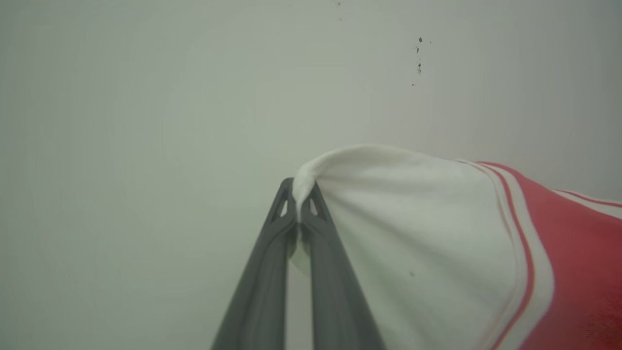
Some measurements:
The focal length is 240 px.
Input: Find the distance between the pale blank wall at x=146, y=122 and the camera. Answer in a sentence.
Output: From the lens, the pale blank wall at x=146, y=122 is about 27.0 cm away.
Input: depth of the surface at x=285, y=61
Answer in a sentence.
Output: The camera sees the surface at x=285, y=61 at a depth of 28.0 cm.
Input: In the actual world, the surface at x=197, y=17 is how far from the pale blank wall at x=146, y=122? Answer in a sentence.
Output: The actual distance between the surface at x=197, y=17 and the pale blank wall at x=146, y=122 is close to 13.3 cm.
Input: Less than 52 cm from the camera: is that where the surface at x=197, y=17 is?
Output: yes
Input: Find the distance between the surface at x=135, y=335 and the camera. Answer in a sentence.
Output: In camera coordinates, the surface at x=135, y=335 has a depth of 29.4 cm.
